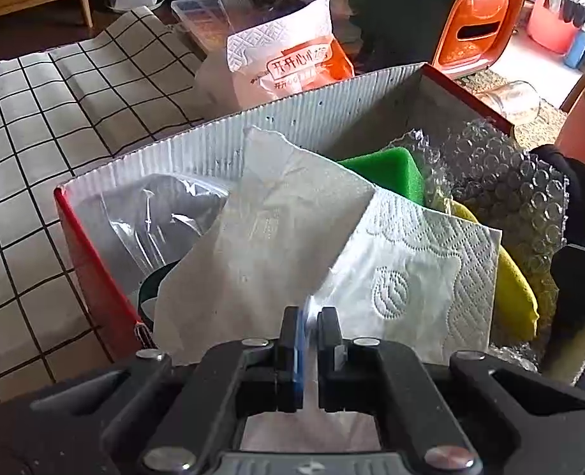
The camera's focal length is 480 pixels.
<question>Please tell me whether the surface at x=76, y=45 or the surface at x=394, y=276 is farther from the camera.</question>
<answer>The surface at x=76, y=45.</answer>
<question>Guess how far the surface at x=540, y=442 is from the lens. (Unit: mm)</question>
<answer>60 mm.</answer>
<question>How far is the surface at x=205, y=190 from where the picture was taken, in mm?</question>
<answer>250 mm.</answer>
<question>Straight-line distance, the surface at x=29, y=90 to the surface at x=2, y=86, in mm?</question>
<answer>36 mm.</answer>
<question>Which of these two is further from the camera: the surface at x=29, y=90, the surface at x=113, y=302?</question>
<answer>The surface at x=29, y=90.</answer>
